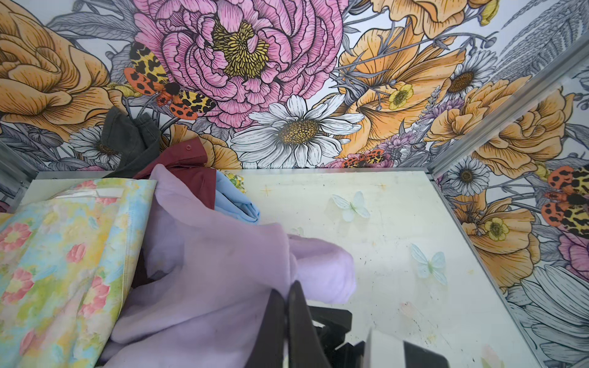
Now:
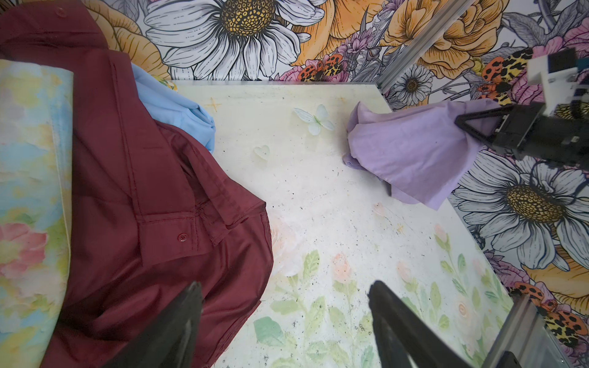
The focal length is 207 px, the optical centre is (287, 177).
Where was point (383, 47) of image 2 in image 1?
[428, 142]
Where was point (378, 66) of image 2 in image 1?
[426, 155]
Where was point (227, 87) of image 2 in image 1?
[279, 176]
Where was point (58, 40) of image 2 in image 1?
[183, 163]
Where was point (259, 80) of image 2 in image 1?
[306, 168]
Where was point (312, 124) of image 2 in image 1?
[347, 210]
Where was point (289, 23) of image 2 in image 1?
[331, 134]
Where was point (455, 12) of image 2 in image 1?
[510, 115]
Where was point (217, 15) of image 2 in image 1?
[276, 134]
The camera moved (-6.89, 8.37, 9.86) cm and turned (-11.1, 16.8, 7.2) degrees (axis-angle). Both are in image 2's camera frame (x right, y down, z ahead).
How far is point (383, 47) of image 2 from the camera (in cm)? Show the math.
In image 1: (428, 142)
Lens distortion: small, but non-square pixels can throw off triangulation
Depth by eye: about 62.5 cm
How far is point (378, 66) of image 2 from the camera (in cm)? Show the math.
In image 1: (426, 155)
Lens distortion: small, but non-square pixels can throw off triangulation
Depth by eye: about 69.9 cm
